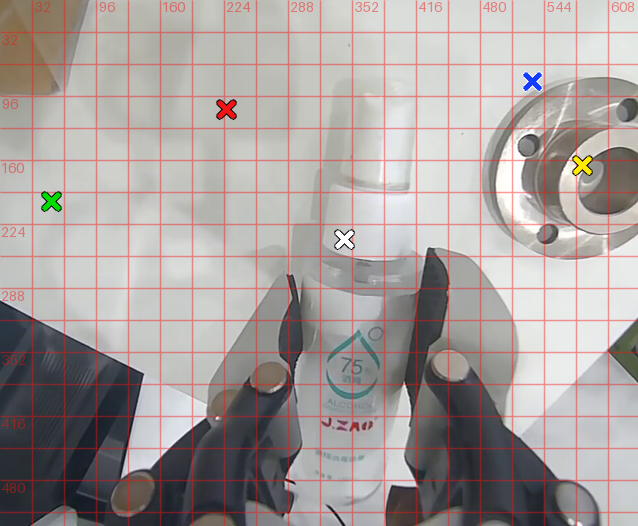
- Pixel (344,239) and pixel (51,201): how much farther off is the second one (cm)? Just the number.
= 5.1
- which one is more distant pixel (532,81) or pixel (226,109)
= pixel (226,109)
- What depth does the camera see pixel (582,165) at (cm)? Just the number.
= 9.8
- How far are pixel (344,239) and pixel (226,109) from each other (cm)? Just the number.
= 6.6
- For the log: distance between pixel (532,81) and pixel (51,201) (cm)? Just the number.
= 18.1
